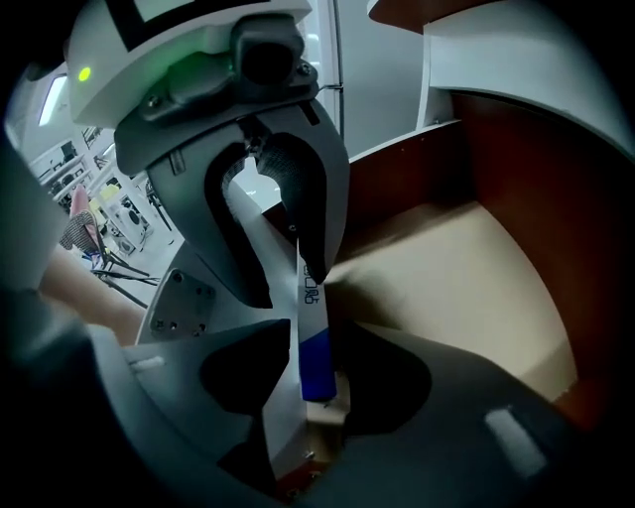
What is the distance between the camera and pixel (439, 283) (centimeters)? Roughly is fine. Roughly 13 cm from the viewpoint.
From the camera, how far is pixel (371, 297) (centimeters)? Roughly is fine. Close to 16 cm.
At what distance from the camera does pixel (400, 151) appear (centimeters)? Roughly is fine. Maybe 14 cm.
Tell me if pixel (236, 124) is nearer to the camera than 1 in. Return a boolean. False
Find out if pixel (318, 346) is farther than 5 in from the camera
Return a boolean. False
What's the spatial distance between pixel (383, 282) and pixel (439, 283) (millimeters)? roughly 61 mm
